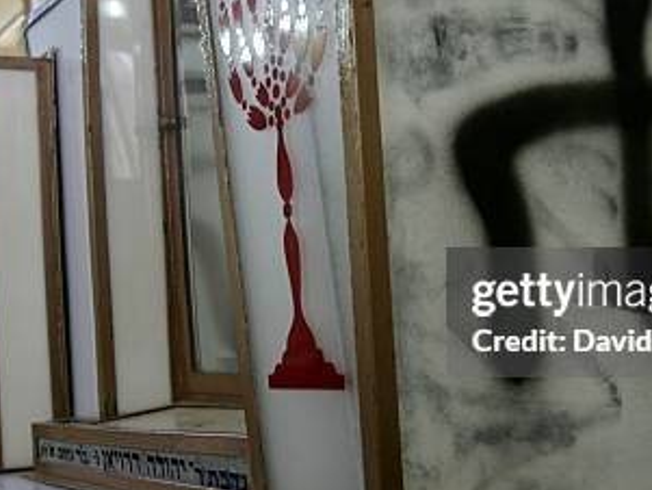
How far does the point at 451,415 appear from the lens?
3.39 ft

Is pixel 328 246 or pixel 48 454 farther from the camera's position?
pixel 48 454

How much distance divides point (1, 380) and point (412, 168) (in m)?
1.22

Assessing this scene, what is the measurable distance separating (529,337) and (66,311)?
1.12m

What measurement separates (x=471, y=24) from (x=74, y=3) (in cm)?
104

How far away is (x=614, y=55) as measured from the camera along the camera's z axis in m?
1.19

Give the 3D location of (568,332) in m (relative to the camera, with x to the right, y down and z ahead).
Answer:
(0.27, 0.10, 1.13)

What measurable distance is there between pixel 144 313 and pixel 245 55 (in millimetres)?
846

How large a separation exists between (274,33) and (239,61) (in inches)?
3.2

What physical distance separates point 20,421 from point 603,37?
52.3 inches

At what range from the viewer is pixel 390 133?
99 cm

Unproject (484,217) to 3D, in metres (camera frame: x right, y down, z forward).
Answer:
(0.17, -0.03, 1.06)

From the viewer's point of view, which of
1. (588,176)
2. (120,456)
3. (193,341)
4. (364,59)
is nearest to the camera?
(364,59)

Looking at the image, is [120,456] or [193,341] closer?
[120,456]

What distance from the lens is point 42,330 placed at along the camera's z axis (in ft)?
6.45

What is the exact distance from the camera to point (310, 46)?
1.01 m

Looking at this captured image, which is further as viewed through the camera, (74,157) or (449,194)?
(74,157)

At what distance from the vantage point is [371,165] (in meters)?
0.95

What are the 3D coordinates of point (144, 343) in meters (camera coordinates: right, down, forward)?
(-0.33, 0.18, 1.85)

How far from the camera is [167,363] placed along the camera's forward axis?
188 cm

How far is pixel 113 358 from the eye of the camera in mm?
1818

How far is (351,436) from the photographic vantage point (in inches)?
39.5

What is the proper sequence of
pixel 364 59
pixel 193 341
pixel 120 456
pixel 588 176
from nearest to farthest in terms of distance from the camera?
1. pixel 364 59
2. pixel 588 176
3. pixel 120 456
4. pixel 193 341
